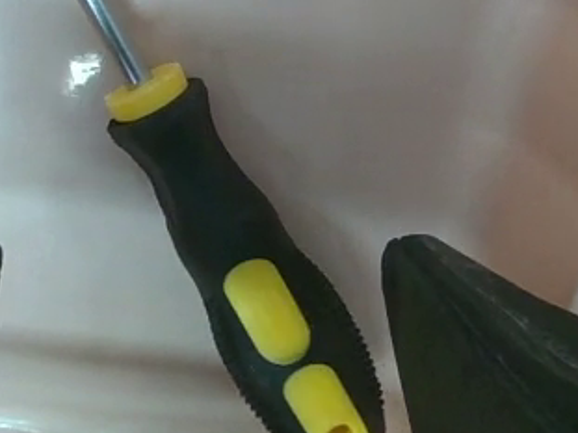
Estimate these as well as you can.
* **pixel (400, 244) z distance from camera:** 14.4 centimeters
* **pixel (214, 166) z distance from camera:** 16.9 centimeters
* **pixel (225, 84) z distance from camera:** 17.2 centimeters
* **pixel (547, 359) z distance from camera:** 9.0 centimeters
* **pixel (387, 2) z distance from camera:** 16.8 centimeters
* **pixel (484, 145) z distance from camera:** 18.8 centimeters
